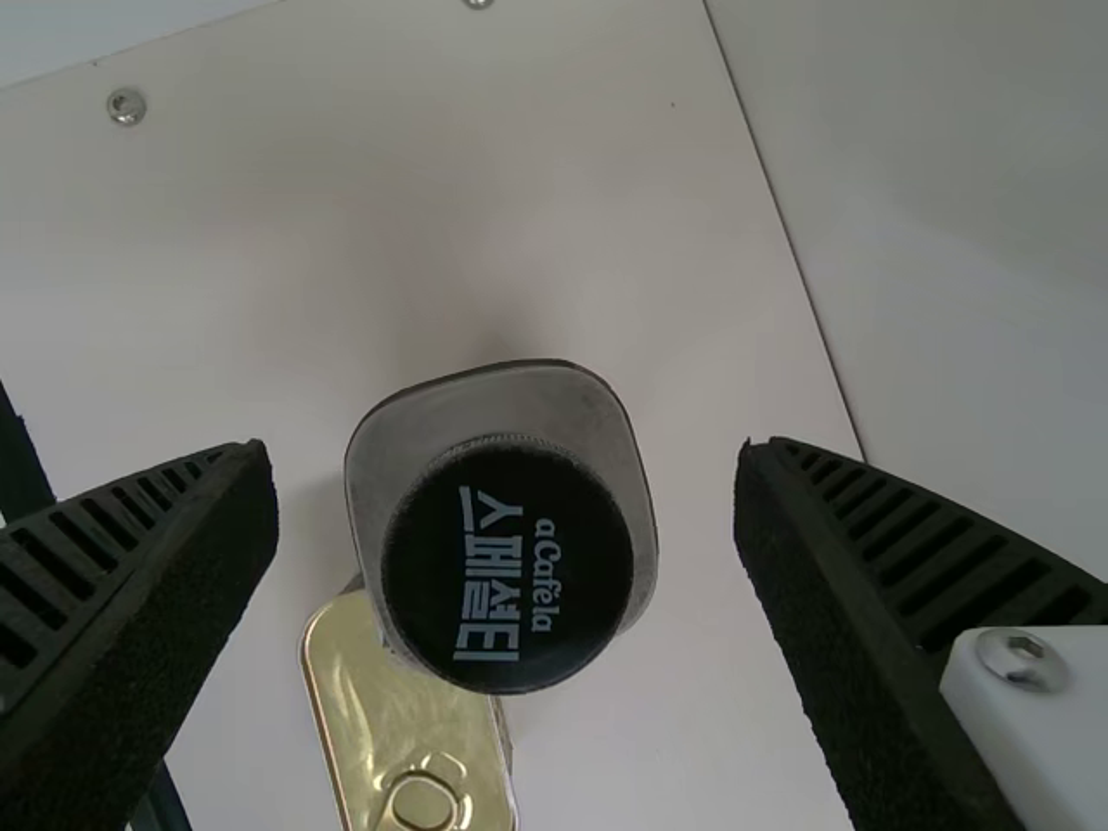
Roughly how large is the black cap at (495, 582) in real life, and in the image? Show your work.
Physical span ≈ 3.8 cm
Edges: (426, 666), (588, 471)
Span in pixels = sqrt((588 - 426)^2 + (666 - 471)^2) = 254 px
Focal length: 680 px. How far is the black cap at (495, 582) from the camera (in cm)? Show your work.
Distance = focal length * physical span / span in pixels = 680 * 3.8 / 254 = 10.2 cm
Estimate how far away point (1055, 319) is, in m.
0.173
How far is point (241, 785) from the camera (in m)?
0.260
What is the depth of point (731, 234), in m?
0.273
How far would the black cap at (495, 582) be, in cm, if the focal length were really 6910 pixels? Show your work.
Distance = focal length * physical span / span in pixels = 6910 * 3.8 / 254 = 103.4 cm
